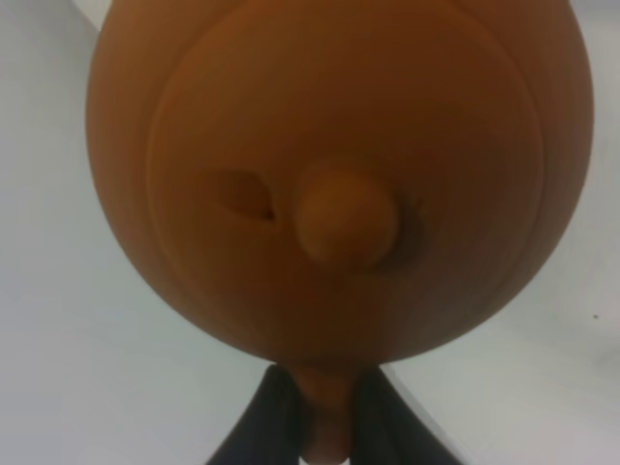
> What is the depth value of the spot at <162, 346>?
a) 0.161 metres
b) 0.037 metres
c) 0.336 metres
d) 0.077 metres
c) 0.336 metres
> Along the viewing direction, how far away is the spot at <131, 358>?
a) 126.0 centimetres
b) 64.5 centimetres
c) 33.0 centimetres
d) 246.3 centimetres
c) 33.0 centimetres
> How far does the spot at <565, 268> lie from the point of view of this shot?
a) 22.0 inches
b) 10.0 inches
b) 10.0 inches
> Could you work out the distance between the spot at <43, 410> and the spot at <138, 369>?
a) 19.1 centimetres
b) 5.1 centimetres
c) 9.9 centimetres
b) 5.1 centimetres
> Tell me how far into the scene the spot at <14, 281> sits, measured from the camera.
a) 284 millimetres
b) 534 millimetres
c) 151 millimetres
a) 284 millimetres
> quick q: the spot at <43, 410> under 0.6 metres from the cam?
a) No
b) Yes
b) Yes
